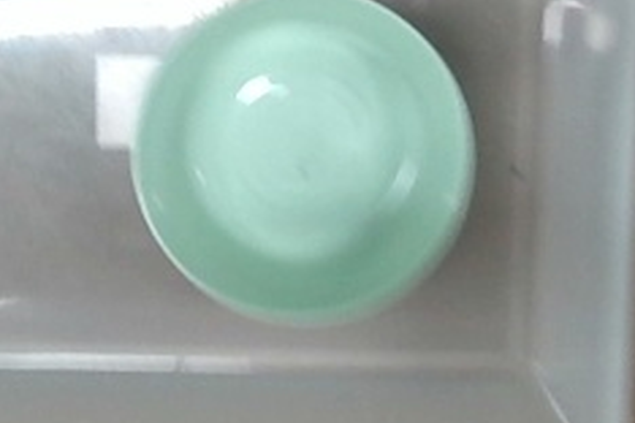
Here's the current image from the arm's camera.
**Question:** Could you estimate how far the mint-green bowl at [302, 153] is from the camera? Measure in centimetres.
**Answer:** 41.6 centimetres.

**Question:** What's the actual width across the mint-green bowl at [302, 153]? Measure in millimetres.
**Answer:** 128 millimetres.

